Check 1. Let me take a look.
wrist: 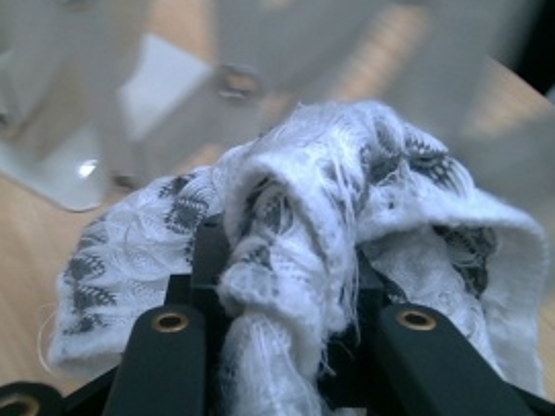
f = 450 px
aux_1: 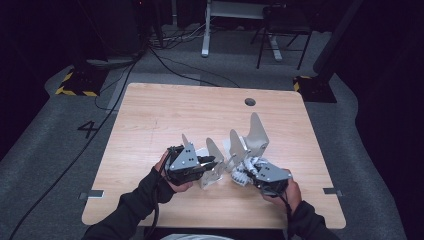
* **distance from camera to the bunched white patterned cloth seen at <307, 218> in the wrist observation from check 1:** 7.4 cm
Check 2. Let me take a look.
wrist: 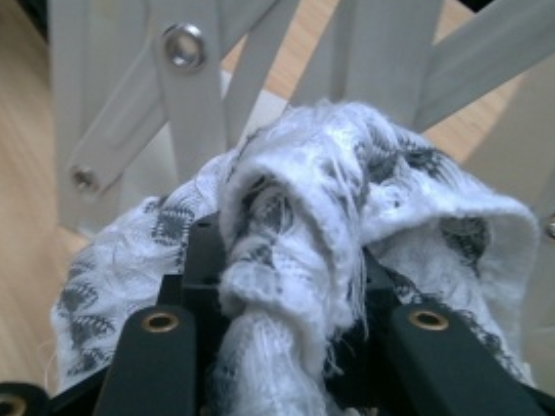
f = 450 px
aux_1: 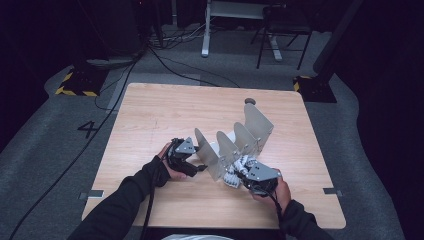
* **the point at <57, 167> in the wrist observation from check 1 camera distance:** 17.9 cm
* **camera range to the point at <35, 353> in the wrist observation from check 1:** 13.3 cm
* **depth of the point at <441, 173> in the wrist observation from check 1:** 9.0 cm
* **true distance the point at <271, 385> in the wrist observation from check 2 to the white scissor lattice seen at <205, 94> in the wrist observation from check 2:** 6.5 cm
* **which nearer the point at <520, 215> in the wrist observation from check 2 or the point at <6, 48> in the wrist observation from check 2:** The point at <520, 215> in the wrist observation from check 2
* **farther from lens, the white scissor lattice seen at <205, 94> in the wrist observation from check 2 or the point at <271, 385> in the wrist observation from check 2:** The white scissor lattice seen at <205, 94> in the wrist observation from check 2
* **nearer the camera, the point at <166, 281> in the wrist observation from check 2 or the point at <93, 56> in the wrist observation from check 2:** The point at <166, 281> in the wrist observation from check 2
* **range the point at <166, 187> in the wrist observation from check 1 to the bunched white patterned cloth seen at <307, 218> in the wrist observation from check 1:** 4.4 cm
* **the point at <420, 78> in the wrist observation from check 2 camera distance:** 9.4 cm
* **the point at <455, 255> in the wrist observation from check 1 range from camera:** 9.4 cm
